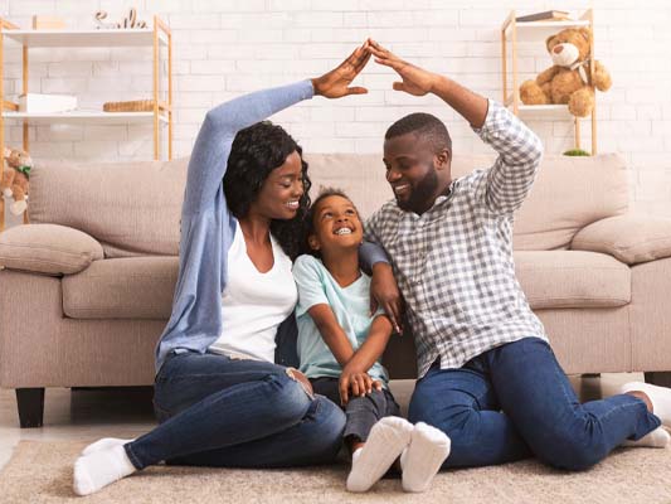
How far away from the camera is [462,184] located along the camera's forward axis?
2.18 m

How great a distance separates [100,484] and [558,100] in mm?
2998

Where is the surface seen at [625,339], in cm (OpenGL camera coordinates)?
(80, -24, -262)

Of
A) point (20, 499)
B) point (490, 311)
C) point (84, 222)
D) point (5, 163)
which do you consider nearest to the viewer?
point (20, 499)

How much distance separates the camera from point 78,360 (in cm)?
254

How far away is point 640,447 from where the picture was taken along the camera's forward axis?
6.85 ft

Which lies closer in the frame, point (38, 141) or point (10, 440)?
point (10, 440)

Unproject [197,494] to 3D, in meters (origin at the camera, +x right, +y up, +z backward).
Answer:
(-0.26, -0.45, -1.77)

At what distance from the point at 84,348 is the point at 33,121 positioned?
2200 mm

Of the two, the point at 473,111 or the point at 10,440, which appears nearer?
the point at 473,111

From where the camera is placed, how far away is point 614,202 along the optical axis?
316 cm

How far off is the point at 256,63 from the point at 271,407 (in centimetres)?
286

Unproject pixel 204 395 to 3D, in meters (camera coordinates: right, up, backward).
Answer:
(-0.27, -0.29, -1.95)

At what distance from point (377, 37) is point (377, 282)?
2.48 metres

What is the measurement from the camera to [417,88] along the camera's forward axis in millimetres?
2012

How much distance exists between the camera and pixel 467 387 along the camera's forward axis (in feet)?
6.64

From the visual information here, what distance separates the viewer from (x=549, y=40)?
426 centimetres

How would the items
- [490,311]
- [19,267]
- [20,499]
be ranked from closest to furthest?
1. [20,499]
2. [490,311]
3. [19,267]

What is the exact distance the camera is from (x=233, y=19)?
4.43 m

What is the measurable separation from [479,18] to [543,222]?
162 centimetres

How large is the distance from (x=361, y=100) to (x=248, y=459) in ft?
8.91

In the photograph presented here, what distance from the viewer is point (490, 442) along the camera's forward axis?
1950 mm
